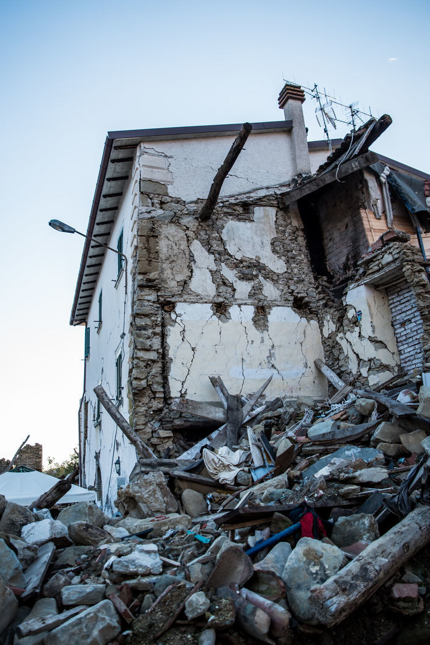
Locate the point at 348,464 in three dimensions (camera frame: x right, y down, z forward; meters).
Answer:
(1.43, 1.52, 5.19)

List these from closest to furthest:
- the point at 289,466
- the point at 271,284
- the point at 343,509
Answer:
1. the point at 343,509
2. the point at 289,466
3. the point at 271,284

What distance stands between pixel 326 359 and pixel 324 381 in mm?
468

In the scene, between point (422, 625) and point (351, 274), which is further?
point (351, 274)

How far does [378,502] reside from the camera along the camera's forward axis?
4.16m

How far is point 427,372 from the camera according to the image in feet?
21.5

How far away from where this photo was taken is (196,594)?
10.6 ft

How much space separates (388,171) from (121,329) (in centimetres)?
652

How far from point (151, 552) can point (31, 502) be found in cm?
534

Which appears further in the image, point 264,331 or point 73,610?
point 264,331

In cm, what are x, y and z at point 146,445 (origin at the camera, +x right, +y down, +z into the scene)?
(-108, 193, 745)

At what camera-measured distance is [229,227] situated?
31.3 ft

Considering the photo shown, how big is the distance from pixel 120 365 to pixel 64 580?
240 inches

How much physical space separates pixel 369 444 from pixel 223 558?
3.01 meters

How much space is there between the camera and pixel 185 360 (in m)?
8.42

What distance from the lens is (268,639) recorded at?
2976 millimetres

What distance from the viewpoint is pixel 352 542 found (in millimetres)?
3752

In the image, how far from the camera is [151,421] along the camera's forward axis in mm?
7800

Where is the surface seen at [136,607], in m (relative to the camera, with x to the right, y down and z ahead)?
(-0.55, 1.97, 3.32)

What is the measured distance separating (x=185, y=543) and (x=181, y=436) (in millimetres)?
3496

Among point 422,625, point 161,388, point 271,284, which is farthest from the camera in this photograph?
point 271,284

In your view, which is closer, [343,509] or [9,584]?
[9,584]

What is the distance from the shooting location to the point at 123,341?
9.32 meters
